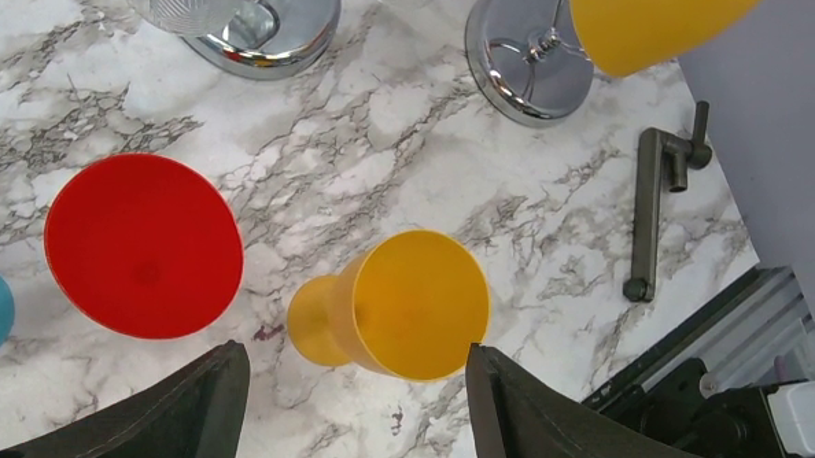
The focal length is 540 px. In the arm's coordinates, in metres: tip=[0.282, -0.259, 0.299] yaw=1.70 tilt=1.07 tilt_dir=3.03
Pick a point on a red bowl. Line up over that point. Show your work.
Red bowl: at (143, 242)
Where the gripper would land: (223, 364)
Gap right in the image ≈ -0.058 m
Gap up in the image ≈ 0.056 m
Image right, in the arm's axes = (cos(yaw), sin(yaw)) = (cos(1.70), sin(1.70)) = (-0.129, 0.992)
Image up, in the arm's axes = (-sin(yaw), cos(yaw)) = (-0.992, -0.129)
Move = gap right · image right + gap up · image up = -0.058 · (-0.129, 0.992) + 0.056 · (-0.992, -0.129) = (-0.048, -0.065) m
Target = tip + move = (0.282, -0.259) + (-0.048, -0.065) = (0.234, -0.324) m
Distance to move = √((-0.048)² + (-0.065)²) = 0.081 m
Lined up already (within 0.02 m)? 0.081 ≥ 0.02, so no
